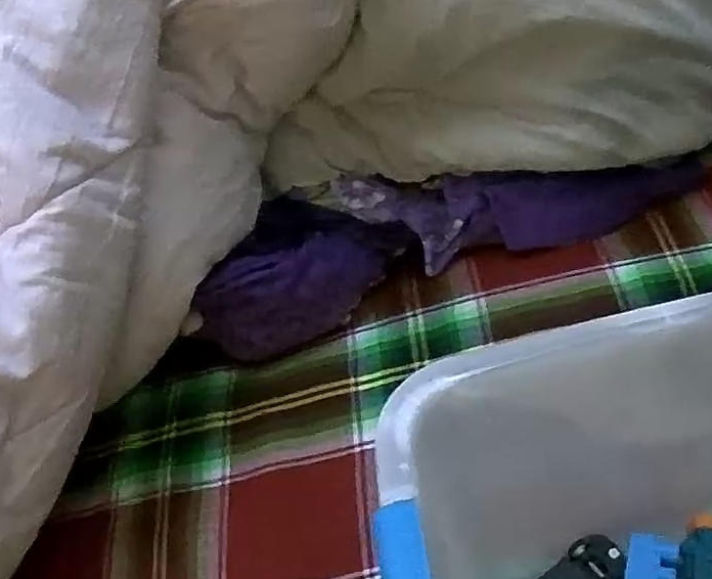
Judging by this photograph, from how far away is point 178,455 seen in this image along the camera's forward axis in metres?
0.461

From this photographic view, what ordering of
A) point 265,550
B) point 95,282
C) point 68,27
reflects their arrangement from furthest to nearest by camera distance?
point 265,550 → point 95,282 → point 68,27

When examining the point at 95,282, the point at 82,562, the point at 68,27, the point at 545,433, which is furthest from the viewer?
the point at 82,562

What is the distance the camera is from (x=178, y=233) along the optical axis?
0.409m

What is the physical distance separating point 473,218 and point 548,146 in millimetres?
69

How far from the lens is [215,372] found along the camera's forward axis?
0.502m

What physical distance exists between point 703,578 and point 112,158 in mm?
337

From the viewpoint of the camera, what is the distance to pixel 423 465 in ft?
0.800

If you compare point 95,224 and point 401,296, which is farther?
point 401,296

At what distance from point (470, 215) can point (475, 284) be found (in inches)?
1.75

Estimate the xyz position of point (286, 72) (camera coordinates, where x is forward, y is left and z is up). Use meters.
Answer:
(0.418, 0.041, 0.123)

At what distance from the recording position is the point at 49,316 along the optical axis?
0.337 metres

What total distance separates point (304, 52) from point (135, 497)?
27.9cm

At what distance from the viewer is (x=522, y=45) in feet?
1.310

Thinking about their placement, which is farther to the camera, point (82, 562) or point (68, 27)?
point (82, 562)

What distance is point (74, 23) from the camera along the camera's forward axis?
0.329 metres

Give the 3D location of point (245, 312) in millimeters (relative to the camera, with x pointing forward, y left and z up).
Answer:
(459, 67, -12)

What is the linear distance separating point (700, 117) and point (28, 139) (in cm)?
38.6

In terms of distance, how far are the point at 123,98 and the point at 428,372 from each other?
0.211m

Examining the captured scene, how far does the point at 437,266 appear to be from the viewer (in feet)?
1.604

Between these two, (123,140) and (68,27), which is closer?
(68,27)

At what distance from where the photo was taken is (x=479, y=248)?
50.1cm

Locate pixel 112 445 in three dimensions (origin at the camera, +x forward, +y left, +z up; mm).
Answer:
(487, 166, -97)
